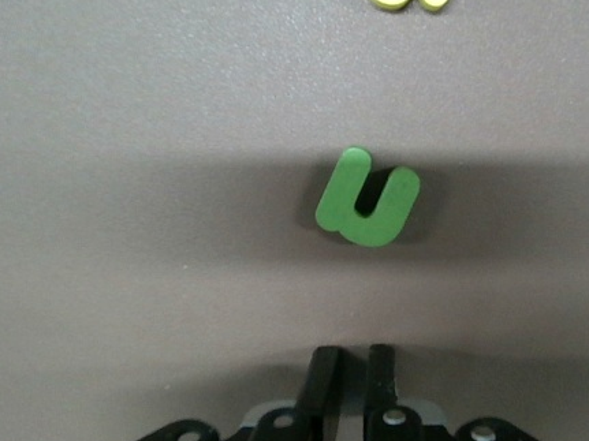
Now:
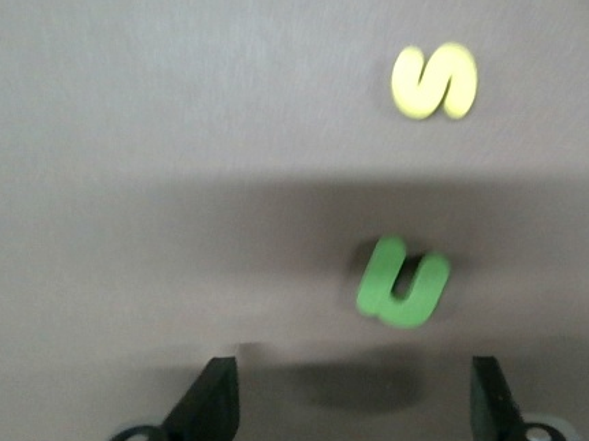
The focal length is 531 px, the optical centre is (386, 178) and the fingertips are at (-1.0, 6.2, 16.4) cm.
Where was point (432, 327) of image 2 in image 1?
[402, 251]
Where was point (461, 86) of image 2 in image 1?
out of view
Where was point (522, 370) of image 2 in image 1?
[498, 307]
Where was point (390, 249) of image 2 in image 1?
[354, 160]
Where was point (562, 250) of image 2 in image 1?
[549, 170]
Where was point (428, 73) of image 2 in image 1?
out of view
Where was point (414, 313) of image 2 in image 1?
[381, 230]
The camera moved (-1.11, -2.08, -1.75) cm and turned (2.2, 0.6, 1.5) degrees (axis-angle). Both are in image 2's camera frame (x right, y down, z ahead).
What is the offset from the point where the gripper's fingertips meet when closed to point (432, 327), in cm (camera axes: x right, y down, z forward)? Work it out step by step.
Match in image 1: (402, 251)
Lens distortion: small
Corrected for the turn = (402, 251) rotated by (-2.2, -0.6, -1.5) degrees = (399, 271)
Disparity in y = 271 - 327 = -56 px
Pixels from centre = 271 - 178 = 93 px
Depth = (focal length × move down - pixels from centre × move ahead) / disparity = (531 × (-2.08) - 93 × (-1.75)) / (-56) = (-1104.48 - (-162.75)) / (-56) = -941.73 / (-56) = 16.8 cm
Right of the camera = (x - centre x) × depth / focal length = (432 - 386) × 16.8 / 531 = 1.5 cm
Down from the camera = (y - centre y) × depth / focal length = (327 - 178) × 16.8 / 531 = 4.7 cm
From the fingertips = (right, down, depth) - fingertips = (1.5, 4.7, 16.8) - (-1.0, 6.2, 16.4) = (2.5, -1.5, 0.4) cm
Between the fingers? maybe
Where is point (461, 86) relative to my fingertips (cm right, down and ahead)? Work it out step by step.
Match in image 1: out of view, so can't triangulate
Depth ≈ 15.5 cm
Right of the camera = (x - centre x) × depth / focal length = (461 - 386) × 15.5 / 531 = 2.2 cm
Down from the camera = (y - centre y) × depth / focal length = (86 - 178) × 15.5 / 531 = -2.7 cm
From the fingertips = (right, down, depth) - fingertips = (2.2, -2.7, 15.5) - (-1.0, 6.2, 16.4) = (3.2, -8.9, -0.9) cm
Between the fingers? no
